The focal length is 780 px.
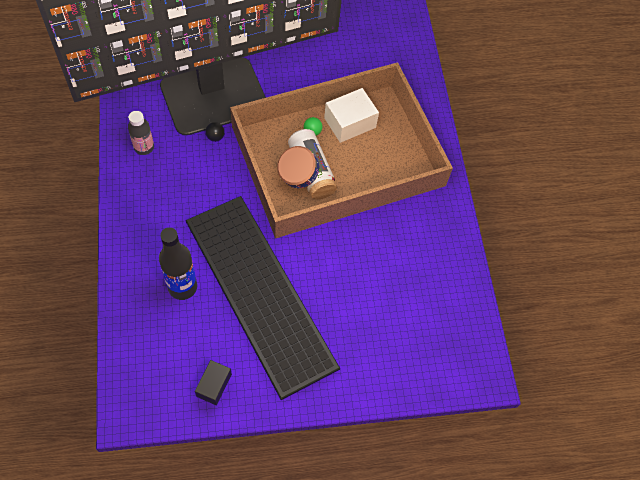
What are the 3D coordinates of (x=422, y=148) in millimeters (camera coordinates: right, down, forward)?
(232, -207, 1760)

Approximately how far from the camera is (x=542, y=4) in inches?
110.62

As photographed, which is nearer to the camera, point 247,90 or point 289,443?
point 247,90

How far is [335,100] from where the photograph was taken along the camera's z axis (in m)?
1.734

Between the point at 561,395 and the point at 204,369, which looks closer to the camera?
the point at 204,369

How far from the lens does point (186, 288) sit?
5.004ft

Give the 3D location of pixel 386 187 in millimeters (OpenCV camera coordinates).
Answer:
(139, -110, 1625)

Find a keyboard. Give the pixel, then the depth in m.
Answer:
(262, 298), 1.564 m

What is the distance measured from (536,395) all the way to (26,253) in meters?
1.512

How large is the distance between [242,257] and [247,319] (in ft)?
0.448

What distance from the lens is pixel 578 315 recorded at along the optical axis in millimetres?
2267

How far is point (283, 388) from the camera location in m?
1.480

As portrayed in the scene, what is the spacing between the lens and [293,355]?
59.59 inches

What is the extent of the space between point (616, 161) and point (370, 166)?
116.1cm

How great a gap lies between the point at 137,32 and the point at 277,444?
1114 millimetres

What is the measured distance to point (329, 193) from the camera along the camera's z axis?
1.672m

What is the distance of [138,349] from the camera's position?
4.977 ft

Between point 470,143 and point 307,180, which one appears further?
point 470,143
